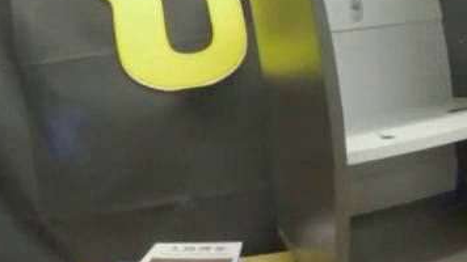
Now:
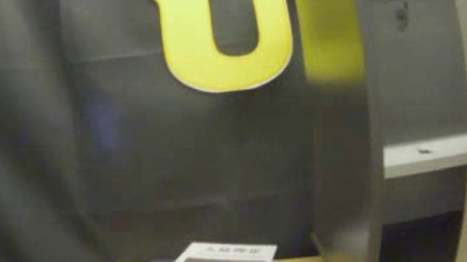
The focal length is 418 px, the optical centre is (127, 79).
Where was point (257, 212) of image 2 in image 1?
[219, 210]
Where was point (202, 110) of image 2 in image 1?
[158, 109]
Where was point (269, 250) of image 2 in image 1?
[235, 247]
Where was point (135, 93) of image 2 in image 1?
[90, 94]
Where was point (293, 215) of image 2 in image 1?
[255, 211]
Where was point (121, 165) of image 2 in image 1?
[79, 167]
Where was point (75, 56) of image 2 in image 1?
[28, 59]
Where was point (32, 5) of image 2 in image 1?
out of view
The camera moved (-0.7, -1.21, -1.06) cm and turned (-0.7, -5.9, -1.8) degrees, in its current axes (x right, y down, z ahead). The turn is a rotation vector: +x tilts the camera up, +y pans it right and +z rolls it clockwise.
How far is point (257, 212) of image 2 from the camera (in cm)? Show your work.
Same point in image 1: (219, 210)
Lens distortion: too large to triangulate
Depth ~ 98.9 cm
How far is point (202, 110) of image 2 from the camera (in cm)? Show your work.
Same point in image 1: (158, 109)
Lens distortion: too large to triangulate
Depth ~ 103.8 cm
